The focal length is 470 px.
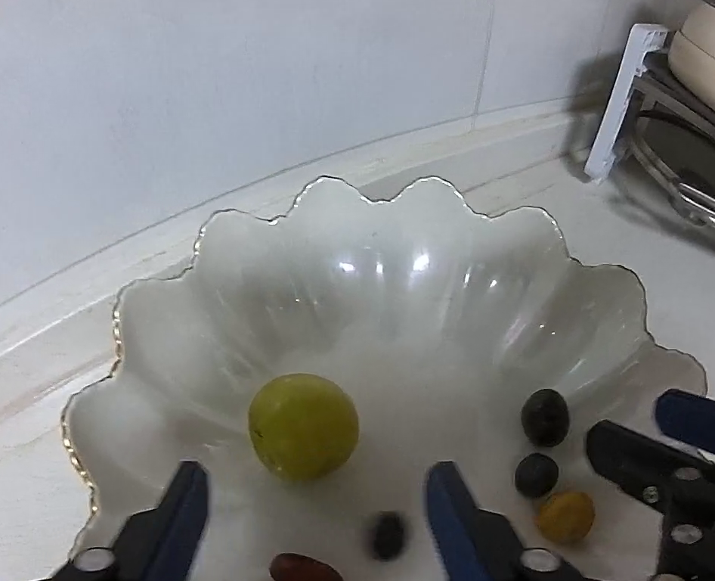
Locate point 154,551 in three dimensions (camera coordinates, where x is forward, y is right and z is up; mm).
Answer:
(71, -38, -48)

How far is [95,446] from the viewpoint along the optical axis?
152mm

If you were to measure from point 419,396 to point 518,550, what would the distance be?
0.165 meters

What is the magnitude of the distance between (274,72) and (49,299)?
0.174 meters

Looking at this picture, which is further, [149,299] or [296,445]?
[149,299]

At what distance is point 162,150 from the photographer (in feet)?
0.709

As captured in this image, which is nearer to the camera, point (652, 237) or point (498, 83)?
point (498, 83)

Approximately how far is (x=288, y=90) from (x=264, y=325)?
13.1 cm

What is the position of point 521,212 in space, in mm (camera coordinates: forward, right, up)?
(252, 94, 46)

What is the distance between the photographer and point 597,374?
223 mm

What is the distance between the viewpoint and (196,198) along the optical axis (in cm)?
24.9

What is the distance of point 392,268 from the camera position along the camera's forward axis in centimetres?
26.3

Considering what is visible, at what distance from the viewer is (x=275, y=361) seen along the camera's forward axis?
0.785 ft

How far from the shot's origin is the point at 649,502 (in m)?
0.104

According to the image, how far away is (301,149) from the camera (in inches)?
10.73

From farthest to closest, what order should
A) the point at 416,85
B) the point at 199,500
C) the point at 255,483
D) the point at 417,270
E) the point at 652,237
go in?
the point at 652,237
the point at 416,85
the point at 417,270
the point at 255,483
the point at 199,500

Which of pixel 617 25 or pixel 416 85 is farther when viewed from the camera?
pixel 617 25

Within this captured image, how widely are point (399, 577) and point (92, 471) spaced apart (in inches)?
5.41

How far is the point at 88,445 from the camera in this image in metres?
0.149

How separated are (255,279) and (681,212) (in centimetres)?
43.7

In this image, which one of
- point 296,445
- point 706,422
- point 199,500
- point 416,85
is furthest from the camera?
point 416,85

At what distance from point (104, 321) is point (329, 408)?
14.7 cm

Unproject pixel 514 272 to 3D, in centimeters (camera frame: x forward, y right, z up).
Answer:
(25.5, 8.9, 1.2)
